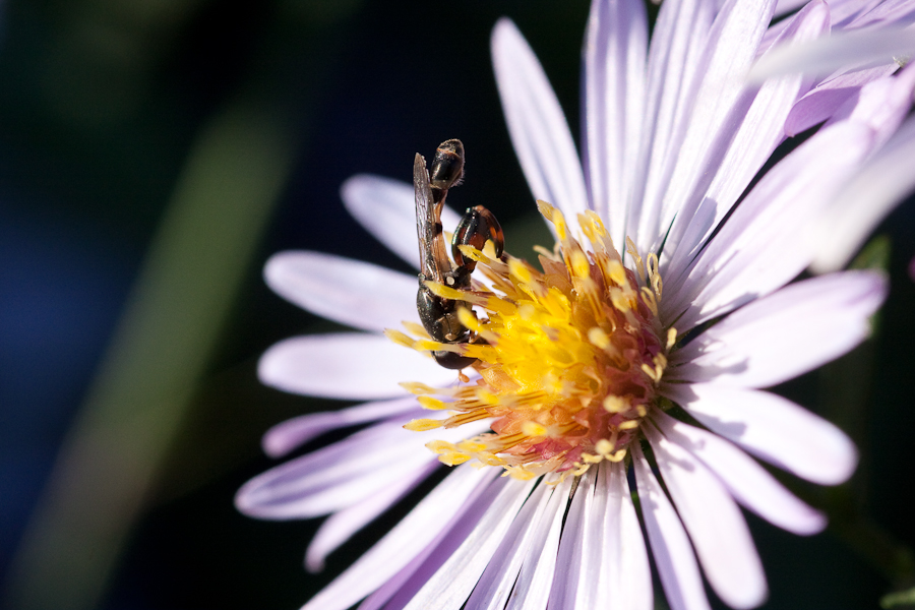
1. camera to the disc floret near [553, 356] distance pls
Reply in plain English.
The disc floret near [553, 356] sits 4.7 cm from the camera.
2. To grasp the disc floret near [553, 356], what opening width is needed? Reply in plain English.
The disc floret near [553, 356] is roughly 1.0 cm across.
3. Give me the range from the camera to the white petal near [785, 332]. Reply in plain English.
The white petal near [785, 332] sits 3.9 cm from the camera.
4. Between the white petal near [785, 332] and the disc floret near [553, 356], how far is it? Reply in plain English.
Going straight from the disc floret near [553, 356] to the white petal near [785, 332] covers 1.0 cm.
